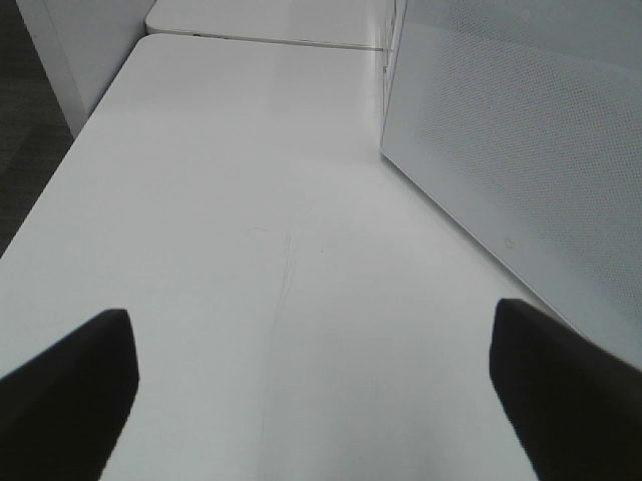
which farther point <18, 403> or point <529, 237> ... point <529, 237>
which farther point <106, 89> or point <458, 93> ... point <106, 89>
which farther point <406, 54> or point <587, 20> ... point <406, 54>
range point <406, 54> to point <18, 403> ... 42.4 cm
